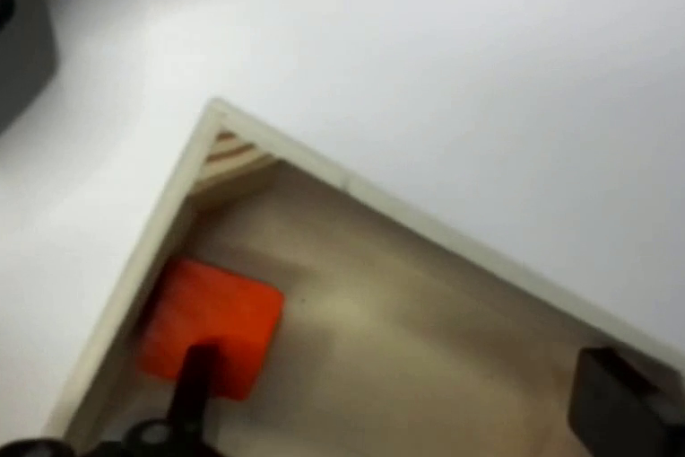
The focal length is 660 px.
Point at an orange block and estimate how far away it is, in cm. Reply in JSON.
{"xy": [220, 314], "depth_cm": 17.4}
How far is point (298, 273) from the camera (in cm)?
19.3
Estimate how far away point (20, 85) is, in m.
0.186
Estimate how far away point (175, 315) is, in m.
0.173
